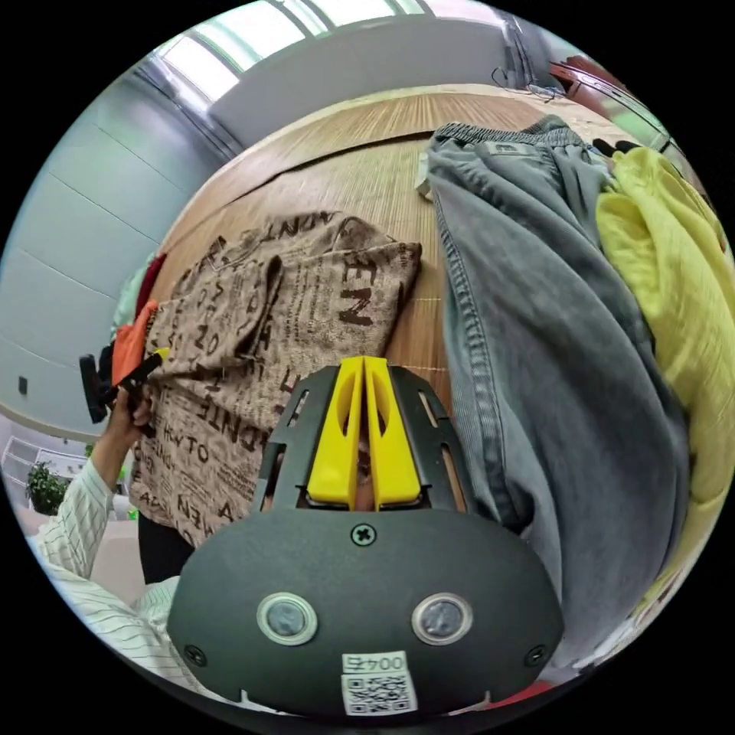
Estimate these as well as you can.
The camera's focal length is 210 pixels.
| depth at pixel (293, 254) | 21.9 centimeters |
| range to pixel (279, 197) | 29.2 centimeters |
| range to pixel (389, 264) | 16.5 centimeters |
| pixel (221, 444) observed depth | 19.5 centimeters |
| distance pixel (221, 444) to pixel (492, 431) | 25.0 centimeters |
